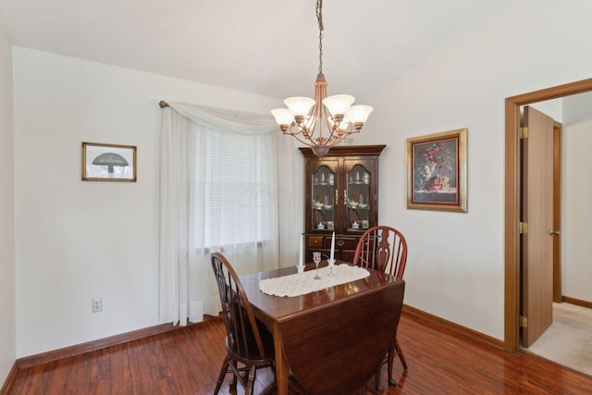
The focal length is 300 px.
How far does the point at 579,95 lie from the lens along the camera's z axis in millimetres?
3191

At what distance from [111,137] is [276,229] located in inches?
72.7

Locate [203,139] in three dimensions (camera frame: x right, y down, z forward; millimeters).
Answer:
(-922, -578, 2934)

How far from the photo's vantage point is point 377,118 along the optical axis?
3529mm

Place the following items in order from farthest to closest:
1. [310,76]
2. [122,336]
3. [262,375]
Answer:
[310,76]
[122,336]
[262,375]

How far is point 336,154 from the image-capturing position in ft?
11.3

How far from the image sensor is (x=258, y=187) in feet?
10.9

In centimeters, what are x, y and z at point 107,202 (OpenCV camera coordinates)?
(-159, 4, 249)

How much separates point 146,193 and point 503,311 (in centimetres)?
323

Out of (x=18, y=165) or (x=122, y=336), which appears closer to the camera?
(x=18, y=165)

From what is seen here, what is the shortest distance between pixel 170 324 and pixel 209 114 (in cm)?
204

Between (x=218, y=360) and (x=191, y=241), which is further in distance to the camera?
(x=191, y=241)

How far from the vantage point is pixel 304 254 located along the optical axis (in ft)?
11.7

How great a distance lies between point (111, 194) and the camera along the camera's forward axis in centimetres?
251

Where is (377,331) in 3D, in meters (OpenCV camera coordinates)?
(0.50, 0.82, 1.80)

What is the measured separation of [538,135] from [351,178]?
1.75 metres

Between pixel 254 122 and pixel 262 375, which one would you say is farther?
pixel 254 122

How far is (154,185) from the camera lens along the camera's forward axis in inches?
106

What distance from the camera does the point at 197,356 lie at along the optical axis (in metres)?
2.32

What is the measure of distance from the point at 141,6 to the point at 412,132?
2.62 meters

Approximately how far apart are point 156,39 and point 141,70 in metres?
0.43

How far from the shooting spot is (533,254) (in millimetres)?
2453

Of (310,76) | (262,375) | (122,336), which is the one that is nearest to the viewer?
(262,375)
